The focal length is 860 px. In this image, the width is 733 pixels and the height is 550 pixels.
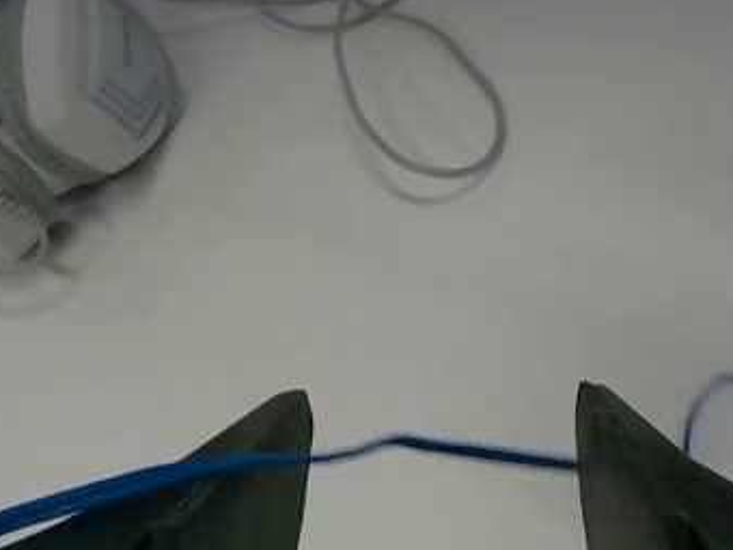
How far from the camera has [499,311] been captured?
0.345 meters

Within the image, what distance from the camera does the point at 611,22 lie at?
0.395 m

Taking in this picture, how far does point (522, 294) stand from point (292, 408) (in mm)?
220

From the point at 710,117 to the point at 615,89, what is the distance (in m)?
0.048

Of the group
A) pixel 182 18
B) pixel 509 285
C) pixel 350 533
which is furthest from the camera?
pixel 182 18

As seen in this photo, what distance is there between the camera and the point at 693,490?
3.60 inches

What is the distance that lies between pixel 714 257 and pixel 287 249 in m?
0.202

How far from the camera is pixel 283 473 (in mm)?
124

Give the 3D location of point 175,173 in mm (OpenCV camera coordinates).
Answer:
(-104, -56, 491)

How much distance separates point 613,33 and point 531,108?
2.10 inches

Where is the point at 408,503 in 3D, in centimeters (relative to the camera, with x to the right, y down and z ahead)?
(1.6, 8.7, 32.1)

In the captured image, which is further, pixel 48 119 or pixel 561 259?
pixel 48 119

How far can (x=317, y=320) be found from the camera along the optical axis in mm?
388

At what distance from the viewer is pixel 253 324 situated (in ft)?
1.333

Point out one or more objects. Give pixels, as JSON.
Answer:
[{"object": "pale cord", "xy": [382, 33]}, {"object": "cable", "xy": [468, 456]}]

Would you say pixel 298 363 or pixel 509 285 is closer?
pixel 509 285

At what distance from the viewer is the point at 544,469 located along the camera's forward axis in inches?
11.89

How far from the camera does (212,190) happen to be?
0.468 m
